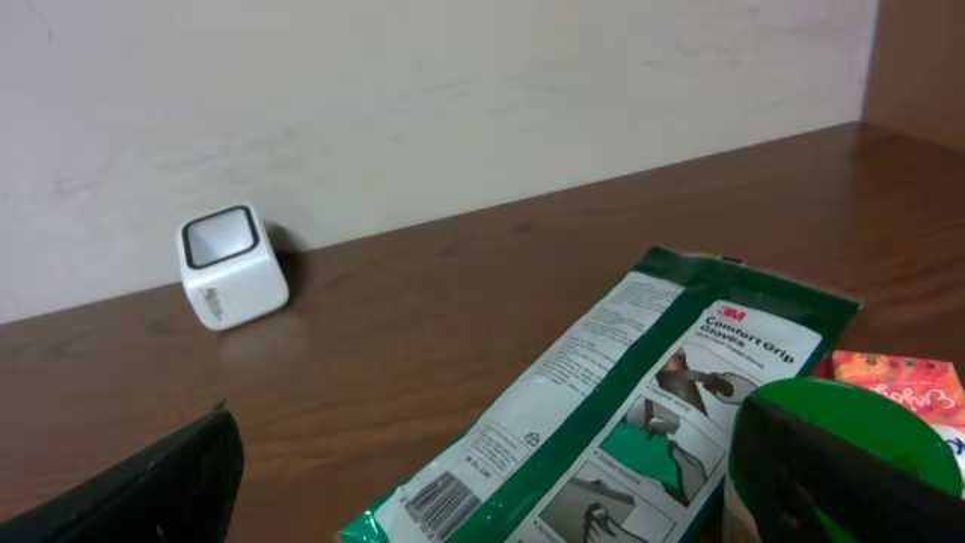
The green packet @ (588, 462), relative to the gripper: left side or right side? Right.
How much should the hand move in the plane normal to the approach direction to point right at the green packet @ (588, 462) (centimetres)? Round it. 6 cm right and 12 cm down.
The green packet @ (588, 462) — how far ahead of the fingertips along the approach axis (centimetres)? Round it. Around 12 cm.
